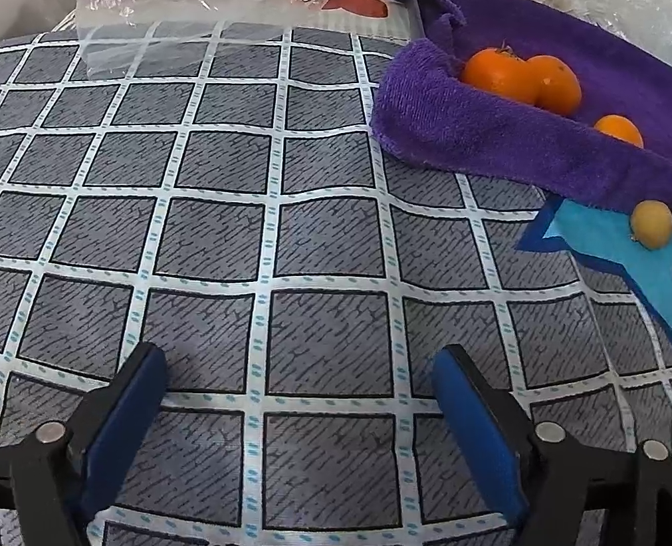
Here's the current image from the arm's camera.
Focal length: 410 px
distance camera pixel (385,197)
6.1 in
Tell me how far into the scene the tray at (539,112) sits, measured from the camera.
6.0 in
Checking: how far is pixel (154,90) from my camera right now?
7.1 in
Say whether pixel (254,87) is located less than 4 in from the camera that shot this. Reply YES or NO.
NO
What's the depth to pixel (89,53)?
7.3 in
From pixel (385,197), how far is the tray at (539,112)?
3.2 in
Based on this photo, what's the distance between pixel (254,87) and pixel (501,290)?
5.9 in
